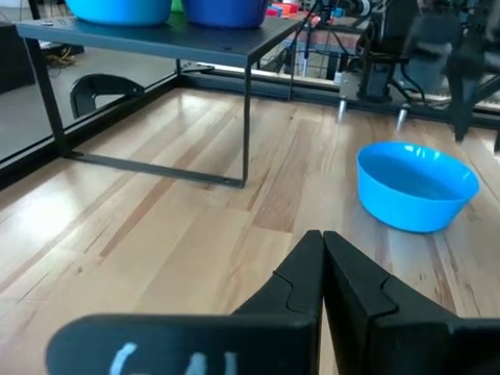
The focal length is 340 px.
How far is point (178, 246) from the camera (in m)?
0.278
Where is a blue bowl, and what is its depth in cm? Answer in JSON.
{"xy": [417, 185], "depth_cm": 37.6}
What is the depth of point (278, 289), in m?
0.066
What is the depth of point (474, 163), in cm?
47.3
